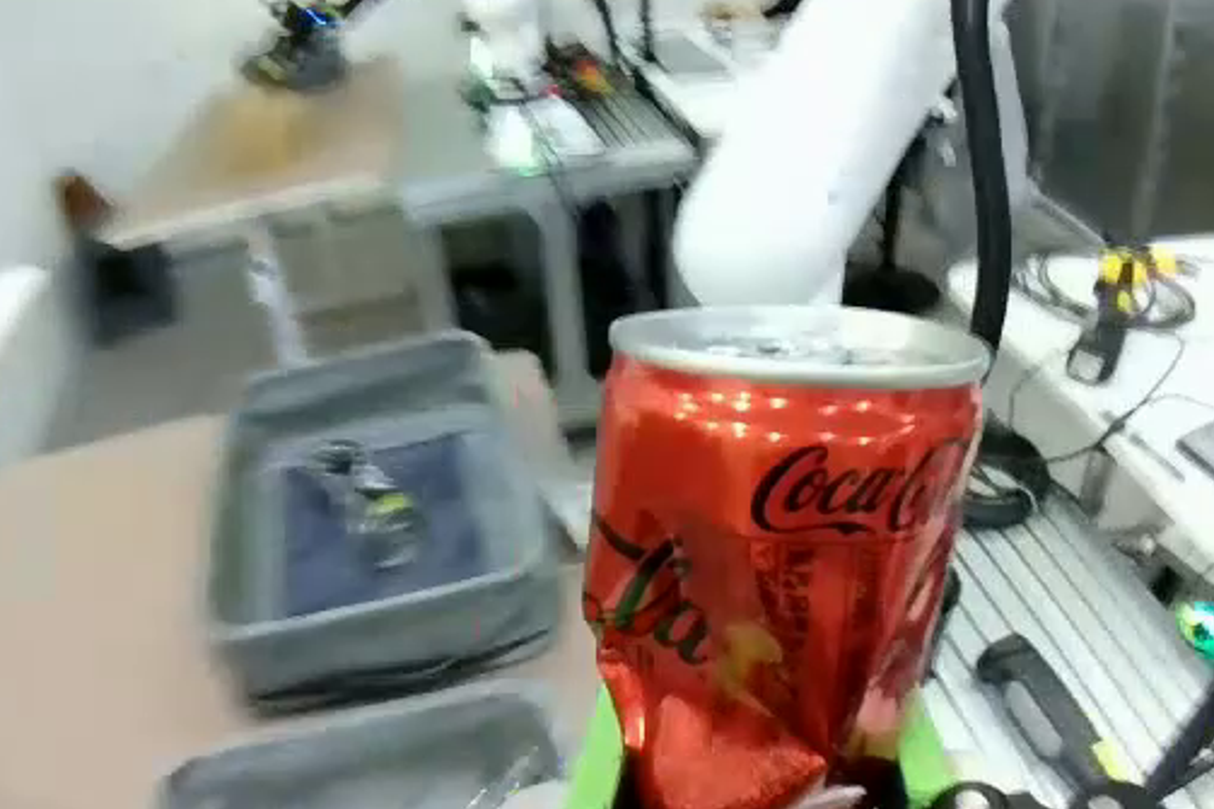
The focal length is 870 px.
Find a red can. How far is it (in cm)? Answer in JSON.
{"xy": [783, 445], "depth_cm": 9.5}
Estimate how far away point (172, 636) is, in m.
0.568
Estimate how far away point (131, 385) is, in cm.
245.1
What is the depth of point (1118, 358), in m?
0.832
